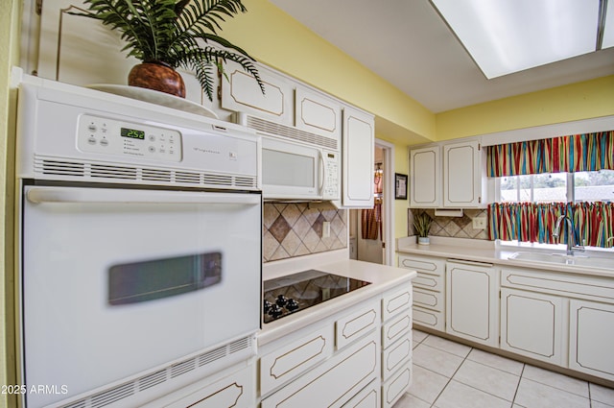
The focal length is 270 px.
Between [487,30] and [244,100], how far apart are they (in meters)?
1.49

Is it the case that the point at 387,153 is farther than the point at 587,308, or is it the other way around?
the point at 387,153

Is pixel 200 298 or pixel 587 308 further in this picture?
pixel 587 308

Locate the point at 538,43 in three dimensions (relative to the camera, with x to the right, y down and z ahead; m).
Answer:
(1.48, -1.02, 1.72)

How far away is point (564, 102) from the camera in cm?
243

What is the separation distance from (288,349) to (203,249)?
618 mm

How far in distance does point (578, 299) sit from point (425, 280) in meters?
1.16

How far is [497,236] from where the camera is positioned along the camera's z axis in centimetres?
290

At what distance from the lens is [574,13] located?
4.78 feet

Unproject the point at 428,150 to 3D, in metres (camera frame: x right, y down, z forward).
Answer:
(1.46, -0.65, 3.24)

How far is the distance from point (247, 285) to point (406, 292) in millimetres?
1396

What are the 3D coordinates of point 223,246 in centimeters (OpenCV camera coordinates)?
(-25, 12, 79)

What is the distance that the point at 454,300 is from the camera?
2.70 metres

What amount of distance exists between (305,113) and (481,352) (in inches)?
106

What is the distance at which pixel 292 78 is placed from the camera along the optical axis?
1583 millimetres

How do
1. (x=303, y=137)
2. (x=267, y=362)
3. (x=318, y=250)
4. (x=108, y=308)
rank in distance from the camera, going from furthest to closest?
(x=318, y=250) → (x=303, y=137) → (x=267, y=362) → (x=108, y=308)

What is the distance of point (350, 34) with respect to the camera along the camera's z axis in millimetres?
1739

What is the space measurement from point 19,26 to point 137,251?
29.0 inches

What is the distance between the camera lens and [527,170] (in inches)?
108

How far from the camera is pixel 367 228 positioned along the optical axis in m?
4.68

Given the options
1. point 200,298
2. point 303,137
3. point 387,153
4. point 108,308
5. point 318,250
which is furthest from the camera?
point 387,153

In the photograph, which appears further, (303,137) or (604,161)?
(604,161)

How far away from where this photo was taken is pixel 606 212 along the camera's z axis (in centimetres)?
234
